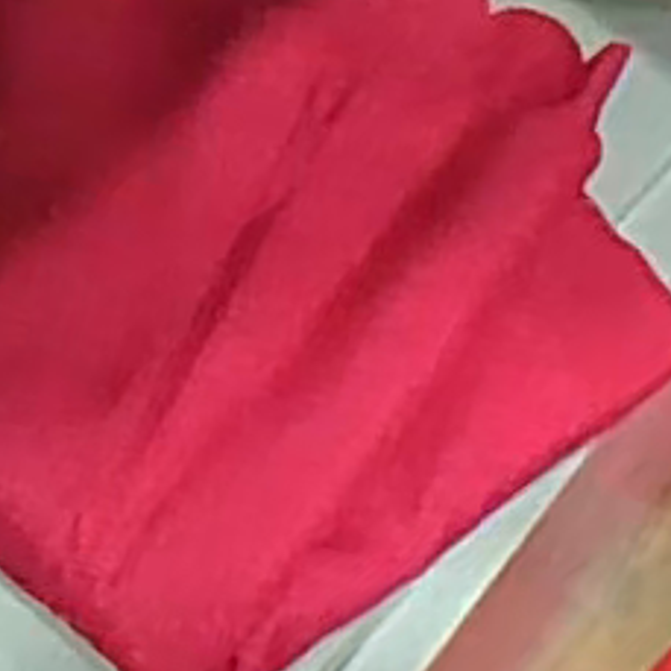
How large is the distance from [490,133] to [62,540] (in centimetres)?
16.3

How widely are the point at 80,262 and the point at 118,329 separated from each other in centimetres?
2.7

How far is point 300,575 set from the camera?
0.46 m

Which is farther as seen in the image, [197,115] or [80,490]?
[197,115]

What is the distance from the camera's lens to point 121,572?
43.9cm

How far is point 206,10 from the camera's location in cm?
53.0

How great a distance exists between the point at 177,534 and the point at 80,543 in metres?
0.03

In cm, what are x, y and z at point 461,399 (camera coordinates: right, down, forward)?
(3.6, 1.8, 48.5)

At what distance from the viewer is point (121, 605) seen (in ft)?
1.43

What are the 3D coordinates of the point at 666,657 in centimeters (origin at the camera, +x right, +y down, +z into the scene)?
(23.6, 23.0, 123.0)

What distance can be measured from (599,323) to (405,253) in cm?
6.7

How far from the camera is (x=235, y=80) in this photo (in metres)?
0.52

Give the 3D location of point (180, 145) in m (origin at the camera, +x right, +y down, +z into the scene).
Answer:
(-0.047, -0.057, 0.511)

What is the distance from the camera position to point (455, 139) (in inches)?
18.81

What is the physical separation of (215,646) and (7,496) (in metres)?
0.07

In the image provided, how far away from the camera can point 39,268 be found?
48.9cm

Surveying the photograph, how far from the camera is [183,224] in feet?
1.62

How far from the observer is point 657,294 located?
50.8cm
